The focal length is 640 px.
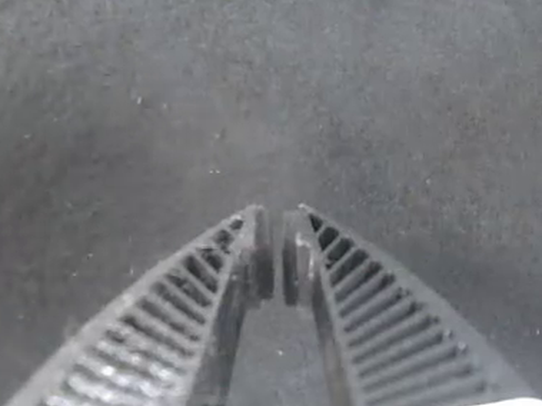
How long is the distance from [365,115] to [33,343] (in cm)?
9.9

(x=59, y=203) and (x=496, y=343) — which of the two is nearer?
(x=496, y=343)

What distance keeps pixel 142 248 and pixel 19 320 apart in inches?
1.38

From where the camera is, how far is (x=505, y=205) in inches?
5.80

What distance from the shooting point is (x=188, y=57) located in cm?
17.2

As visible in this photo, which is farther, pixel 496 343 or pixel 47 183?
pixel 47 183

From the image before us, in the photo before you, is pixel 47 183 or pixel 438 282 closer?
pixel 438 282

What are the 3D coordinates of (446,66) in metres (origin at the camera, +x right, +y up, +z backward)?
(0.044, 0.034, -0.155)

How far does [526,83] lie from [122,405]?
0.378 feet

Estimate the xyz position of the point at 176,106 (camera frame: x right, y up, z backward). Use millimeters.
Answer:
(-24, 25, -171)

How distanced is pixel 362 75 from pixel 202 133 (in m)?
0.044

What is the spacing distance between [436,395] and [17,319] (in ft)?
0.392

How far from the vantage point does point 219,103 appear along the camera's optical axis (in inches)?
6.61

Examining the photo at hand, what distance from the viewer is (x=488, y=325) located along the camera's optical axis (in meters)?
0.145

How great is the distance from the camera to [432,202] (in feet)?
0.497

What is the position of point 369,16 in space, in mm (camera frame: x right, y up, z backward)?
(25, 48, -162)

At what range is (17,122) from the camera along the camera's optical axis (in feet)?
0.592

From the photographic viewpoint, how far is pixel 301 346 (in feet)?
0.503

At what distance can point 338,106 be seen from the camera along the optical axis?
16.1 centimetres

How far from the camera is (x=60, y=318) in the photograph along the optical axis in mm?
169

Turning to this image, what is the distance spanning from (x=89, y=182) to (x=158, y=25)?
0.045 meters
